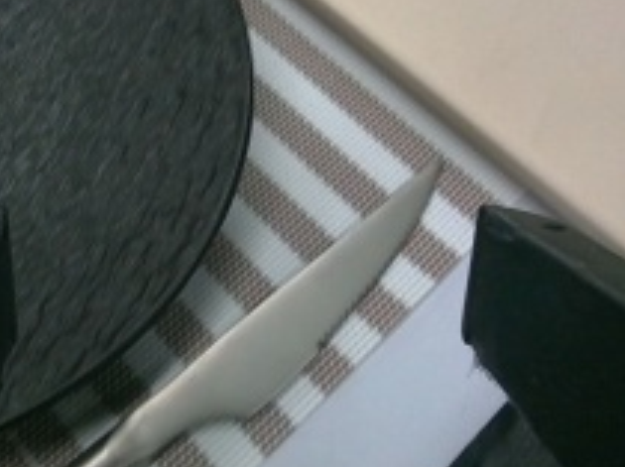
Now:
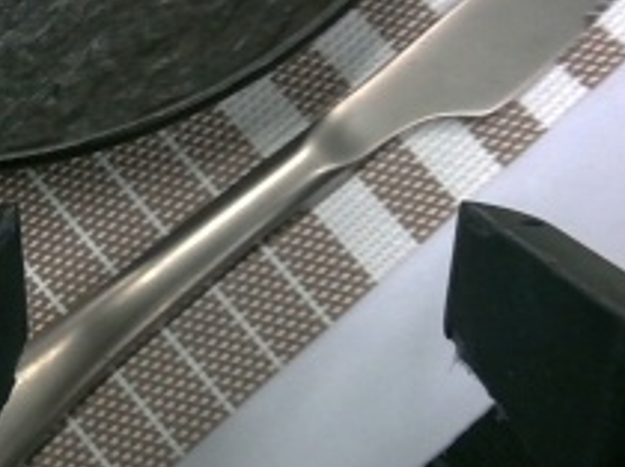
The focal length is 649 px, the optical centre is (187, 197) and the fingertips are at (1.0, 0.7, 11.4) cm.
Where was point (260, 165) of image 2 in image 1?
[78, 456]
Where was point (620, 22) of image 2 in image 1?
[345, 344]
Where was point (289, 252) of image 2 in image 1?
out of view
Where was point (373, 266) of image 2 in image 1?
out of view
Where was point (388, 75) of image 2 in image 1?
[177, 385]
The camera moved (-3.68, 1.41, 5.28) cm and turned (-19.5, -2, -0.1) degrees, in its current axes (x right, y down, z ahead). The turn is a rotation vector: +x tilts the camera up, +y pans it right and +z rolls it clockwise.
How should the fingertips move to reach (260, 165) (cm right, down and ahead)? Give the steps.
In image 1: (78, 456)
Lens distortion: small
With the camera's turn undone = (78, 456) rotated by (19.5, 2, 0.1) degrees = (108, 222)
Shift in x = 108 − 260 = -152 px
Pixels from centre = 108 − 187 = -79 px
Depth = (focal length × move right − pixels from centre × move ahead) ÷ shift = (649 × (-3.68) − (-79) × 5.28) ÷ (-152) = (-2388.32 − (-417.12)) ÷ (-152) = -1971.2 ÷ (-152) = 13.0 cm
Right of the camera = (x − centre x) × depth ÷ focal length = (260 − 187) × 13.0 ÷ 649 = 1.5 cm
Down from the camera = (y − centre y) × depth ÷ focal length = (165 − 197) × 13.0 ÷ 649 = -0.6 cm
Offset = (right, down, depth) − fingertips = (1.5, -0.6, 13.0) − (1.0, 0.7, 11.4) = (0.5, -1.3, 1.6) cm
Between the fingers? no
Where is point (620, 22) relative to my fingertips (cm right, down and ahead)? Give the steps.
In image 1: (345, 344)
Lens distortion: small
With the camera's turn undone = (345, 344) rotated by (19.5, 2, 0.1) degrees = (366, 121)
Shift in x = 366 − 620 = -254 px
Pixels from centre = 366 − 187 = 179 px
Depth = (focal length × move right − pixels from centre × move ahead) ÷ shift = (649 × (-3.68) − 179 × 5.28) ÷ (-254) = (-2388.32 − 945.12) ÷ (-254) = -3333.44 ÷ (-254) = 13.1 cm
Right of the camera = (x − centre x) × depth ÷ focal length = (620 − 187) × 13.1 ÷ 649 = 8.7 cm
Down from the camera = (y − centre y) × depth ÷ focal length = (22 − 197) × 13.1 ÷ 649 = -3.5 cm
Offset = (right, down, depth) − fingertips = (8.7, -3.5, 13.1) − (1.0, 0.7, 11.4) = (7.7, -4.2, 1.7) cm
Between the fingers? no
